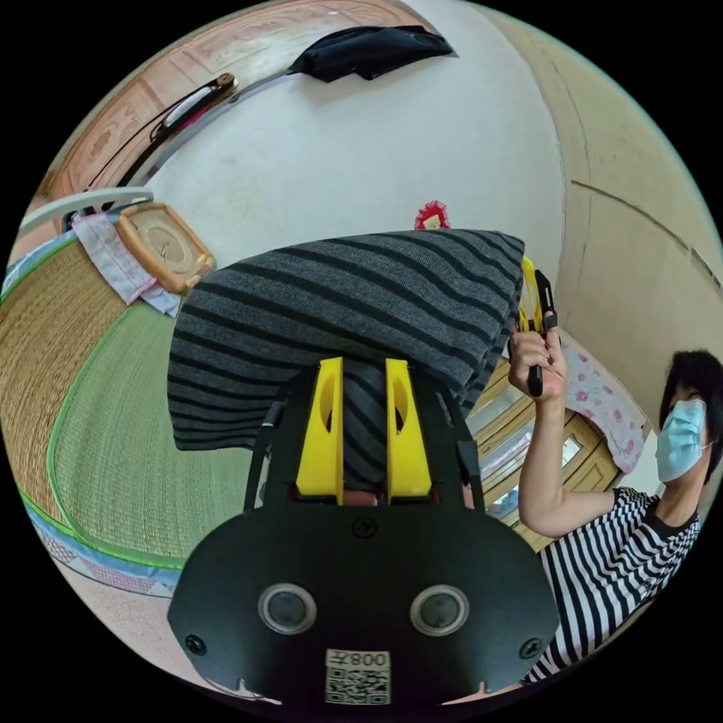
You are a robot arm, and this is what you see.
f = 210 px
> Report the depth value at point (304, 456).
2.8 in
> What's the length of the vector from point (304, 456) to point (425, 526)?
1.8 in
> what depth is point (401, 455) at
2.9 in
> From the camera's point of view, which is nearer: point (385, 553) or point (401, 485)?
point (385, 553)
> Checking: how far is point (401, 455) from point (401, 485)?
0.5 in
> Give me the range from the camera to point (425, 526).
1.8 in
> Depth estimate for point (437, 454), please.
2.9 in
